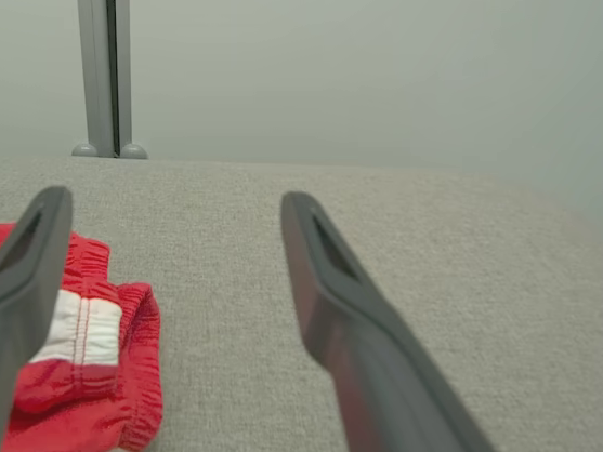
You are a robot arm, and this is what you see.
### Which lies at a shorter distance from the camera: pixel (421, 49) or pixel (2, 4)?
pixel (2, 4)

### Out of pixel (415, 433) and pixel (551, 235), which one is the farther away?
pixel (551, 235)

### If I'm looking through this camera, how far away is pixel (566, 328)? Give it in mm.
about 328 mm

